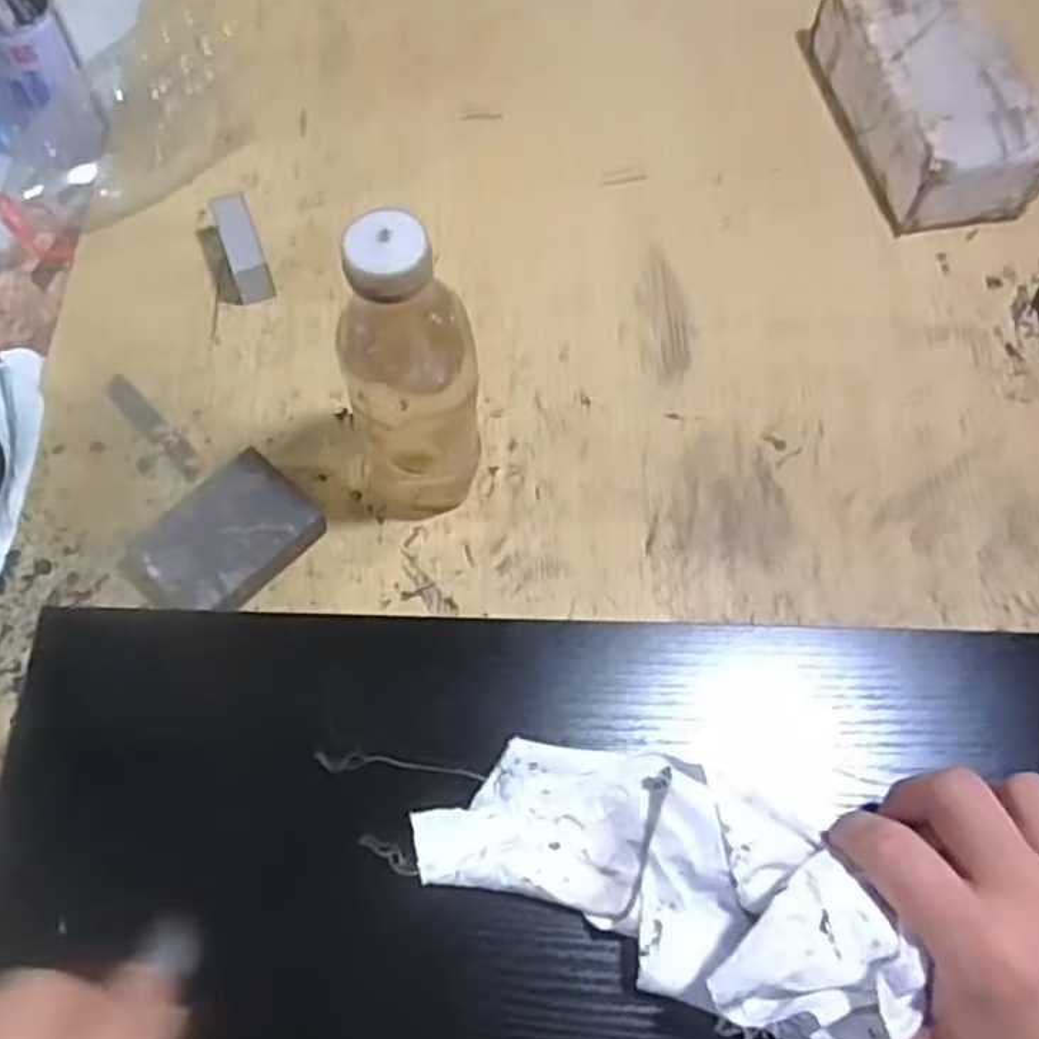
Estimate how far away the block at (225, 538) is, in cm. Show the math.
Endpoints: (152, 604), (295, 481)
Actual size ≈ 11.4 cm
Size in the image = √((295 - 152)² + (604 - 481)²) = 189 px
Focal length ≈ 910 px
Depth = focal length × actual size / size in the image = 910 × 11.4 / 189 = 54.9 cm
